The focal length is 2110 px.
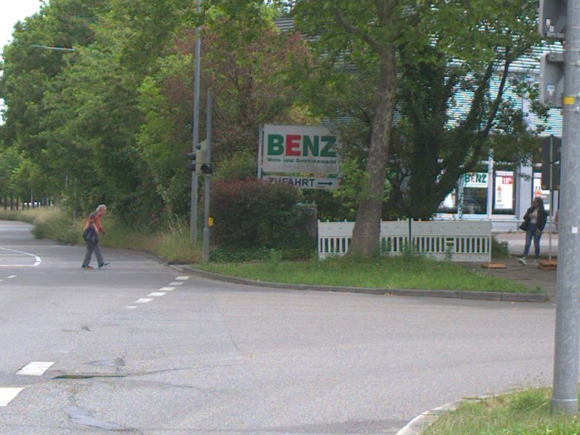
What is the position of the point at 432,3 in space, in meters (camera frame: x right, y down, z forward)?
(3.10, -4.64, 46.39)

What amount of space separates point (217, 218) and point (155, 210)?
73.2ft

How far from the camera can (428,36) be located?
49672 mm

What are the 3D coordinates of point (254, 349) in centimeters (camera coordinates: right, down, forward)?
(-38, 142, 2282)

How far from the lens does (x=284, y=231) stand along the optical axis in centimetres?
5382

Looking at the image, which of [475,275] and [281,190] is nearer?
[475,275]

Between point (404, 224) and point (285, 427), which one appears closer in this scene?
point (285, 427)

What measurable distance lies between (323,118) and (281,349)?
3744 cm

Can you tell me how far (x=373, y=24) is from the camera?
169 feet

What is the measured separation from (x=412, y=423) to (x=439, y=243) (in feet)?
112

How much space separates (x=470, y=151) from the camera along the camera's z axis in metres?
53.6

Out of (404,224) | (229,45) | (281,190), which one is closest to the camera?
(404,224)

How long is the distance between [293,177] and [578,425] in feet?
137

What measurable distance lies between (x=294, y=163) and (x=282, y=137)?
76 centimetres

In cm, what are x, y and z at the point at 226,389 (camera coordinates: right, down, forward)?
(-53, 141, 1746)

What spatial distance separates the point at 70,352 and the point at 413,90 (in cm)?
2590

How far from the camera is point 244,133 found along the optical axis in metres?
58.5

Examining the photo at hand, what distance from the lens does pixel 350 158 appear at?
5533 centimetres

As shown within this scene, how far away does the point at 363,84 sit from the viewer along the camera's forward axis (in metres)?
50.7

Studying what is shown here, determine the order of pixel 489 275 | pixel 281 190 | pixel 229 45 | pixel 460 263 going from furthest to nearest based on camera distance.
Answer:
pixel 229 45
pixel 281 190
pixel 460 263
pixel 489 275

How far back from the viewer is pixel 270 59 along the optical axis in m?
51.1

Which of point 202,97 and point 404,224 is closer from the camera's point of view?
point 404,224

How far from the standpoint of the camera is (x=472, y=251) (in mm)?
48773
